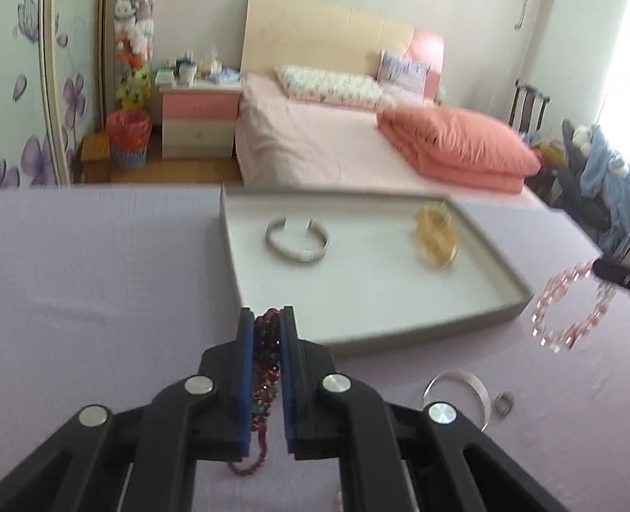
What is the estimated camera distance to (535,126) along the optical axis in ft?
7.882

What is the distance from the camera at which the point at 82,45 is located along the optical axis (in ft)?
3.913

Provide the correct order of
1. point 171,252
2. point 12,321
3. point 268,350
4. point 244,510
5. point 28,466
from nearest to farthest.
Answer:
point 28,466
point 268,350
point 244,510
point 12,321
point 171,252

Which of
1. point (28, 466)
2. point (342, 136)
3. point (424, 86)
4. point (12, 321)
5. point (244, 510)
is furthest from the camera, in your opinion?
point (424, 86)

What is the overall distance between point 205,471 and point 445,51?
9.583ft

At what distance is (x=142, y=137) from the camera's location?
1610 millimetres

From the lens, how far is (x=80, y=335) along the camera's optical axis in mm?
223

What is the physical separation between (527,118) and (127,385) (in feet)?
10.253

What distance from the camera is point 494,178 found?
1406 mm

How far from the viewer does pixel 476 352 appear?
0.313 m

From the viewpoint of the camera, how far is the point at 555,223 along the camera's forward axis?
630 mm

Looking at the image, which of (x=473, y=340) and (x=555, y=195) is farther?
(x=555, y=195)

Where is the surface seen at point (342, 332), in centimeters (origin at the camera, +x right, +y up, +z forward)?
(2.5, -6.7, 29.6)

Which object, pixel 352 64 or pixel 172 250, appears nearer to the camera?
pixel 172 250

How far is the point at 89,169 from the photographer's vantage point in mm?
1348

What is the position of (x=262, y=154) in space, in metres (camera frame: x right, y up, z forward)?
(-0.214, 0.422, 1.370)

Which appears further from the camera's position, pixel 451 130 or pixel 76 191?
pixel 451 130

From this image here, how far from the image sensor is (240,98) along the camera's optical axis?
173.9cm

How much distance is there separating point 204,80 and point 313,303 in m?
1.821

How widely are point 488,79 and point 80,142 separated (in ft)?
10.433

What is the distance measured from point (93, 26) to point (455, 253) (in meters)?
2.054

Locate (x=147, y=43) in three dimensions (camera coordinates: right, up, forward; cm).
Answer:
(-90.8, 120.3, 149.8)

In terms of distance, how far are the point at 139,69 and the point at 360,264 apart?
6.238ft
